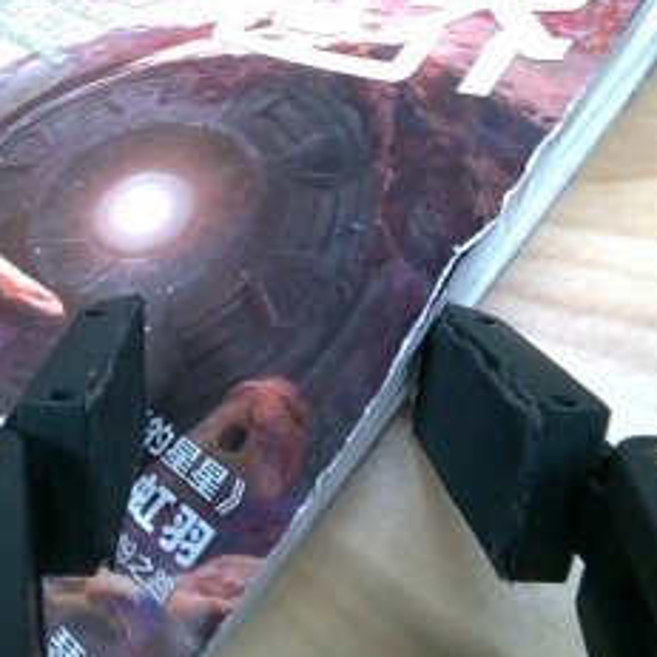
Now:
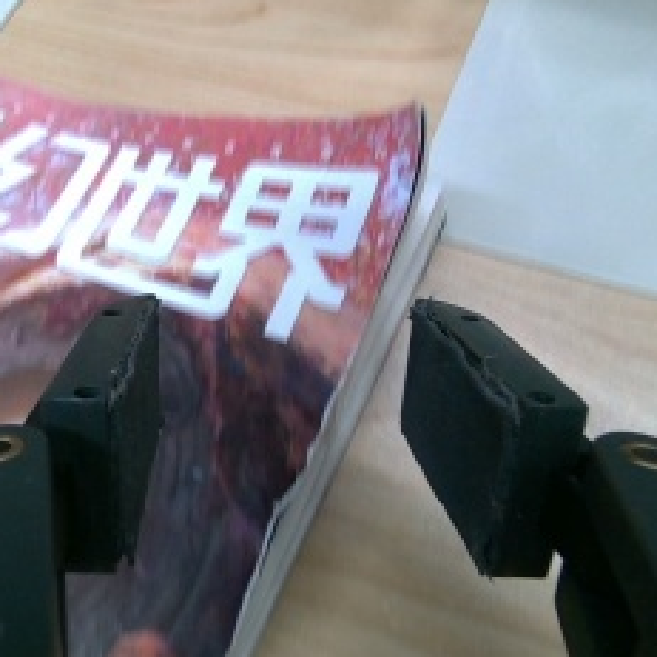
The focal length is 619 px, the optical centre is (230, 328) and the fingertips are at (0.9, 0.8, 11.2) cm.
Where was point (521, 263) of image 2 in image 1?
out of view
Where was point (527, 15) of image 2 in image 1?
out of view
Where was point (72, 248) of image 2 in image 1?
[233, 23]
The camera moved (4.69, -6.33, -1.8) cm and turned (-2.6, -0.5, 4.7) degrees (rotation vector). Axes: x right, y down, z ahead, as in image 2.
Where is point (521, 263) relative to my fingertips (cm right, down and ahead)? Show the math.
In image 1: out of view, so can't triangulate
Depth by eye: about 15.4 cm
Right of the camera = (x - centre x) * depth / focal length = (521 - 230) * 15.4 / 619 = 7.2 cm
Down from the camera = (y - centre y) * depth / focal length = (263 - 328) * 15.4 / 619 = -1.6 cm
From the fingertips = (right, down, depth) - fingertips = (7.2, -1.6, 15.4) - (0.9, 0.8, 11.2) = (6.3, -2.4, 4.2) cm
Is that point where the fingertips would close? no
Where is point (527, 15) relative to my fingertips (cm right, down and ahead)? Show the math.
In image 1: out of view, so can't triangulate
Depth by eye: about 17.6 cm
Right of the camera = (x - centre x) * depth / focal length = (527 - 230) * 17.6 / 619 = 8.4 cm
Down from the camera = (y - centre y) * depth / focal length = (15 - 328) * 17.6 / 619 = -8.9 cm
From the fingertips = (right, down, depth) - fingertips = (8.4, -8.9, 17.6) - (0.9, 0.8, 11.2) = (7.5, -9.7, 6.4) cm
Is that point where the fingertips would close? no
